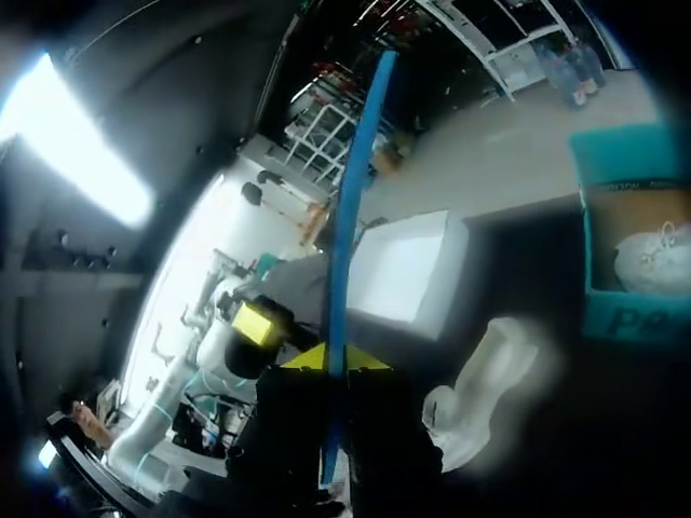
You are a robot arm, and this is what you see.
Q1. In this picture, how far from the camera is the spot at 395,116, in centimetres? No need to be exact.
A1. That's 312 cm.

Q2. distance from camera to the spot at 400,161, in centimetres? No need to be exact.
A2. About 311 cm from the camera.

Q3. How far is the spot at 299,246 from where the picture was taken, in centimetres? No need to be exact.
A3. 485 cm, roughly.

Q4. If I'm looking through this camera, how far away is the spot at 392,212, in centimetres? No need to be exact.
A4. Around 261 cm.

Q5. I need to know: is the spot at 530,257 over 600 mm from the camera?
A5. nope

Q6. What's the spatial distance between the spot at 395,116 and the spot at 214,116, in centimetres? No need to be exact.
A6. 327 cm or so.

